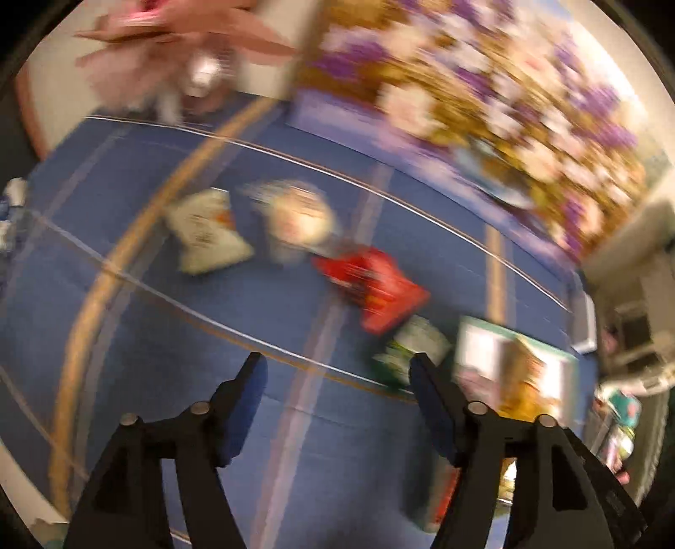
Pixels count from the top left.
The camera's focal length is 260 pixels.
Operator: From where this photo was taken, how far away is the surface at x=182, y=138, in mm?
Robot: About 275 millimetres.
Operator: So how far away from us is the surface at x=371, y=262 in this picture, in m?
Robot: About 0.212 metres.
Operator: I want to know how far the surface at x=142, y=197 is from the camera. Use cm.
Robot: About 22.8 centimetres.
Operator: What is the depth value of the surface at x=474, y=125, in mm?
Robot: About 260 millimetres.
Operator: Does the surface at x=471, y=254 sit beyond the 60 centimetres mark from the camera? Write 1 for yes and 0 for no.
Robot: 0
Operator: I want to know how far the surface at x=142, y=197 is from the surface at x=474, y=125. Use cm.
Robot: About 42.9 centimetres.
